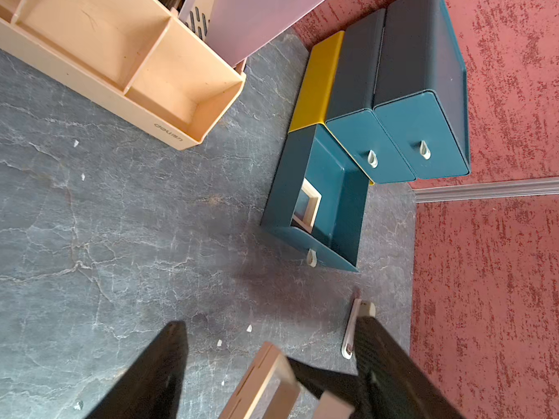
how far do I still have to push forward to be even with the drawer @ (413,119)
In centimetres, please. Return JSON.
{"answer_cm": 28.6}

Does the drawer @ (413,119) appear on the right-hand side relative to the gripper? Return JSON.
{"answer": true}

